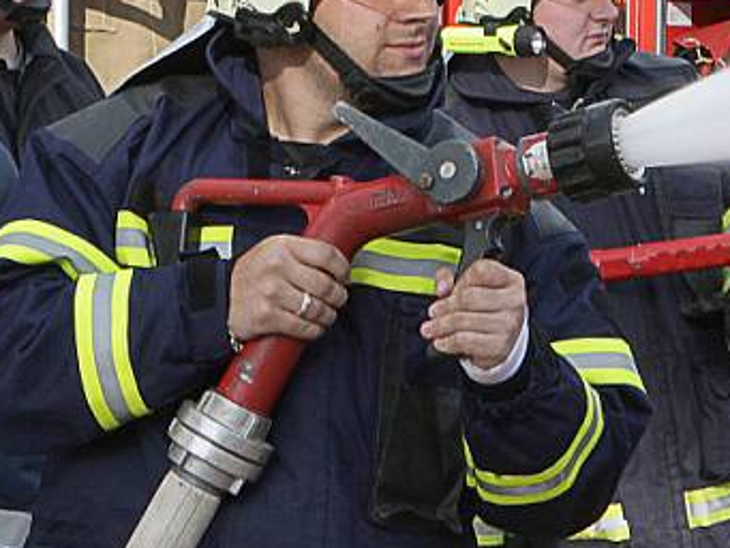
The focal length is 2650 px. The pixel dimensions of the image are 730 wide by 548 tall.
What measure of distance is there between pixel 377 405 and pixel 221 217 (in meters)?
0.27

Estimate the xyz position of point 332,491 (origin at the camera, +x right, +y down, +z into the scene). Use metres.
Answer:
(-0.03, 0.22, 2.75)

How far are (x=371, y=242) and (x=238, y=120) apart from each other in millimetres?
236

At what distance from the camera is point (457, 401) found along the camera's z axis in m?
2.78

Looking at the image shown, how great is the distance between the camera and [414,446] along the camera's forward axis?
8.97 feet

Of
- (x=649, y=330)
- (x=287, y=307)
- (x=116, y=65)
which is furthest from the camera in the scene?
(x=116, y=65)

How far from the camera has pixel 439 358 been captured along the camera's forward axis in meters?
2.77

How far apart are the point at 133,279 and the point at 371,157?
0.30m

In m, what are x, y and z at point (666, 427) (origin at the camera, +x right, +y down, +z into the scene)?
(0.50, 0.25, 4.37)

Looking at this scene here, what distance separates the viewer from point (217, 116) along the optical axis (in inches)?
116

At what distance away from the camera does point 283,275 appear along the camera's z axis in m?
2.66

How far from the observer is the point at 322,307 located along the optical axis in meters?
2.66

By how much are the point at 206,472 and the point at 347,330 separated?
23 centimetres

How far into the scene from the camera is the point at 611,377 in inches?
119

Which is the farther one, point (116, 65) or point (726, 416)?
point (116, 65)

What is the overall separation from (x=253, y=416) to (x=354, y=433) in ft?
0.43

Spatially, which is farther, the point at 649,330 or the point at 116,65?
the point at 116,65

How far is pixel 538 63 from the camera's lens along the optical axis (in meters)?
4.68

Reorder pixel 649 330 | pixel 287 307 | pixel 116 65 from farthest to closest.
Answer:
pixel 116 65 → pixel 649 330 → pixel 287 307

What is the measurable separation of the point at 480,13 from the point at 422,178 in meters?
2.04

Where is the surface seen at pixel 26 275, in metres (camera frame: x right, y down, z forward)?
(-0.36, 0.00, 2.86)

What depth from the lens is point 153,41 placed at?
15898 millimetres

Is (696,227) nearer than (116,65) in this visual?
Yes
